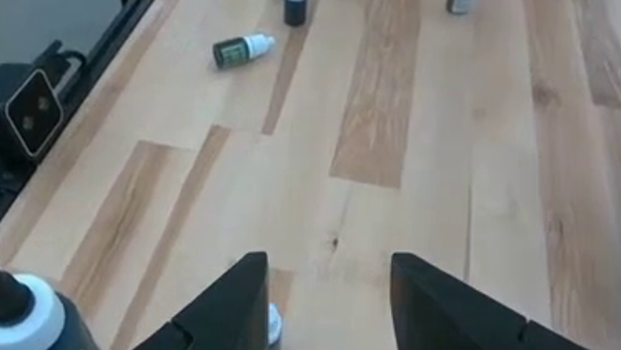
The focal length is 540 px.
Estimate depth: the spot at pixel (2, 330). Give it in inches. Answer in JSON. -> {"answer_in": 6.8}
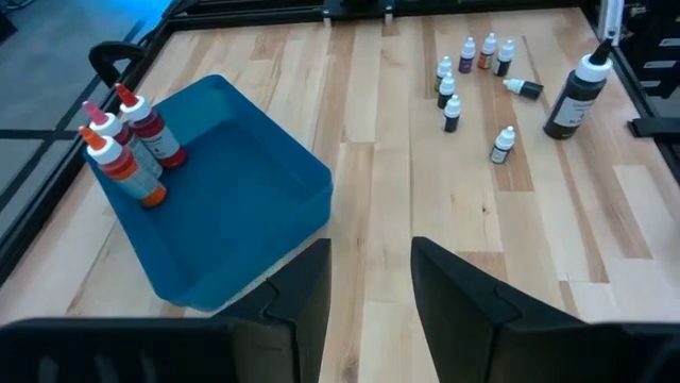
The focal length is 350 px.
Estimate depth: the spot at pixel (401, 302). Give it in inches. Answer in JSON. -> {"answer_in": 12.6}
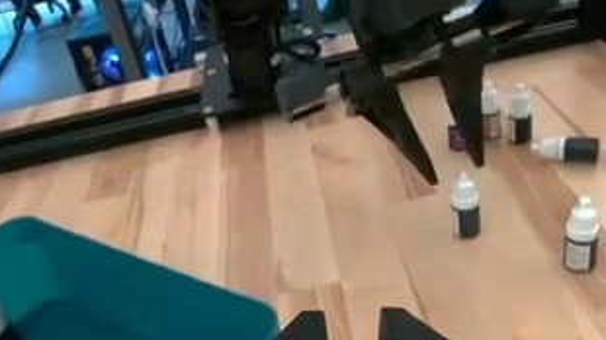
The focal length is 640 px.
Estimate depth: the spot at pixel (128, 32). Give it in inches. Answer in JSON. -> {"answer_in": 78.5}
